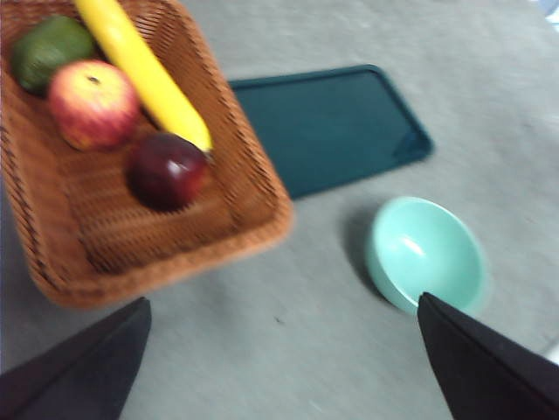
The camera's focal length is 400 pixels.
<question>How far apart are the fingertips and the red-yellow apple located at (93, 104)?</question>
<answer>Approximately 26.6 cm</answer>
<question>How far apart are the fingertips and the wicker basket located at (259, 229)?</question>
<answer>Approximately 20.4 cm</answer>
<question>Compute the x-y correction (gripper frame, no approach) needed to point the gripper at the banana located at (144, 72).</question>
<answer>13.0 cm left, then 6.2 cm up</answer>
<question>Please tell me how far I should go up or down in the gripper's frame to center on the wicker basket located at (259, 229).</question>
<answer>5.8 cm down</answer>
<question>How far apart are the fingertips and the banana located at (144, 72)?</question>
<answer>Approximately 31.4 cm</answer>
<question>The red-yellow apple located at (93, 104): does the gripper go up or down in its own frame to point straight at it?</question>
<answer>Up</answer>
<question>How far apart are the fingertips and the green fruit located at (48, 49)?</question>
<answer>Approximately 33.6 cm</answer>
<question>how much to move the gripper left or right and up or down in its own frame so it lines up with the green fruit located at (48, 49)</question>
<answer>20.1 cm left, then 8.1 cm up</answer>
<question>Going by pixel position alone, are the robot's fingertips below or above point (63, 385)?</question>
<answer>Above</answer>
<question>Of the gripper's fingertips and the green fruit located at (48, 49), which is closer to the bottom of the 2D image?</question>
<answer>The gripper's fingertips</answer>
